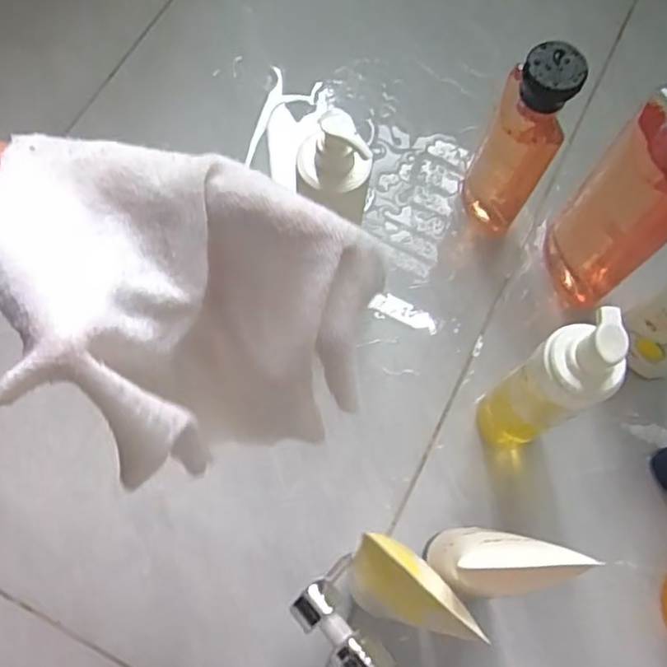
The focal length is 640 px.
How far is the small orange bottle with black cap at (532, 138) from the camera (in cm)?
47.7
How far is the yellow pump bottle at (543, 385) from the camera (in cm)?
40.6
